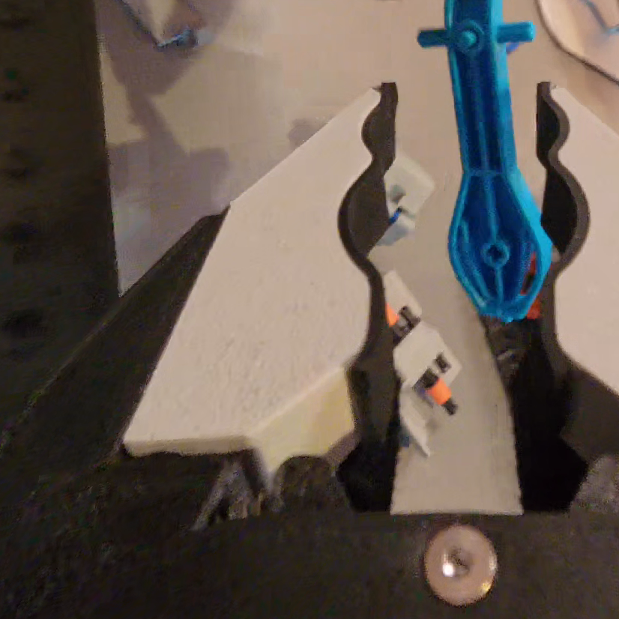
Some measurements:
| camera-to-spot at x=345, y=273 distance | 9 cm |
| straight-line distance the spot at x=331, y=84 to the spot at x=345, y=273 | 20 cm |
| depth at the spot at x=498, y=17 | 12 cm |
